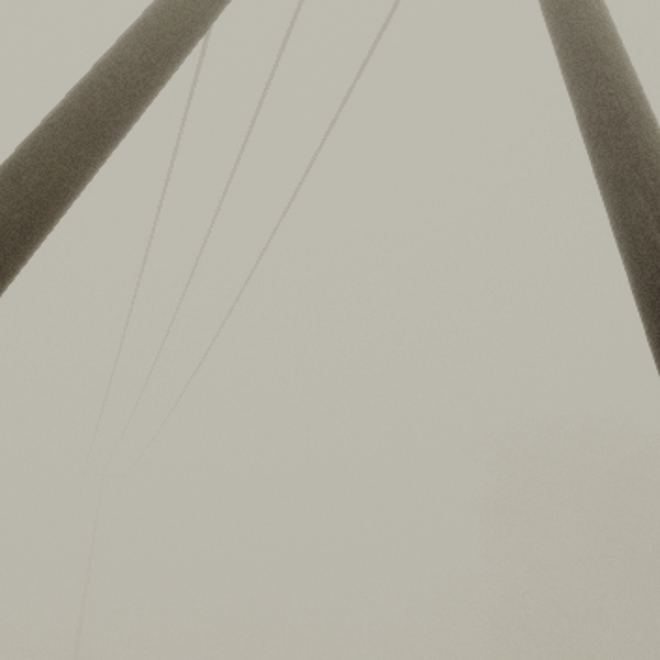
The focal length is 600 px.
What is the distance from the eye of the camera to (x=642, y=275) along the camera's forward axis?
2.17 metres

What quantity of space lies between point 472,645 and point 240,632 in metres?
34.3

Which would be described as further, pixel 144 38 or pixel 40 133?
pixel 144 38

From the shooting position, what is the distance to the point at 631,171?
90.2 inches

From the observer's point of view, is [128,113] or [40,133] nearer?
[40,133]

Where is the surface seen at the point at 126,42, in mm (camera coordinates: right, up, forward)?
(-750, 1066, 1976)

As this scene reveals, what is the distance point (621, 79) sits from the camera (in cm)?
247

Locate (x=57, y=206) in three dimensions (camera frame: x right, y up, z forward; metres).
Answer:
(-0.86, 0.39, 1.72)

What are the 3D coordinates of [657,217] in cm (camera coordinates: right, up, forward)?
(108, 41, 219)

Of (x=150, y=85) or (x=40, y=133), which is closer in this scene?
(x=40, y=133)

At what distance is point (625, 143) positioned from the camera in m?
2.34

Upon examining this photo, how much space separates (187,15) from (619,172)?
1.73 metres

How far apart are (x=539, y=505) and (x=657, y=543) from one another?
7.77 metres

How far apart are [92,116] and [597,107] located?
196 centimetres

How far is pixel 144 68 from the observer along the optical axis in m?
1.97

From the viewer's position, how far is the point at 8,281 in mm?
1635
